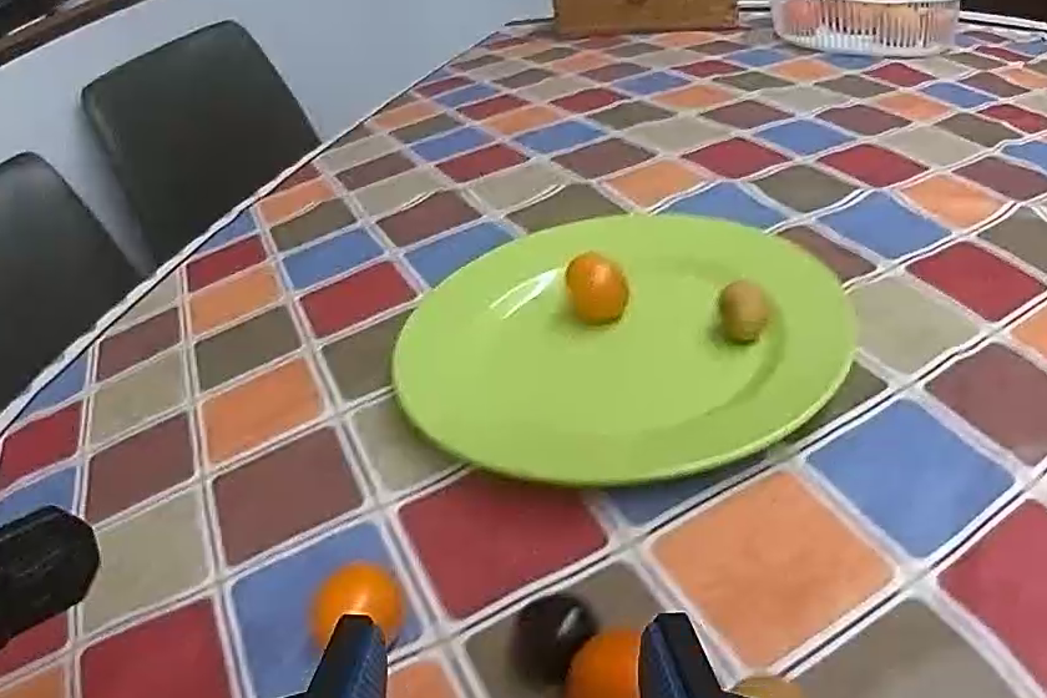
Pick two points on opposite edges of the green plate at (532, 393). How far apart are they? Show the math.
Real size ≈ 21.1 cm
Edge pixels: (394, 382), (852, 317)
Size in the image = √((852 - 394)² + (382 - 317)²) = 463 px
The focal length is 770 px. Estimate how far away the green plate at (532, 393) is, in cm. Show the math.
Distance from the camera = focal length · real size / size in the image = 770 · 21.1 / 463 = 35.1 cm
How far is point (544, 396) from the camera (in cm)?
34.3
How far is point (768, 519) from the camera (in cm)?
26.9
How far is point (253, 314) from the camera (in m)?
0.476
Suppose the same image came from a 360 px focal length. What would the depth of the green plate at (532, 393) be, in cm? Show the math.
Distance from the camera = focal length · real size / size in the image = 360 · 21.1 / 463 = 16.4 cm
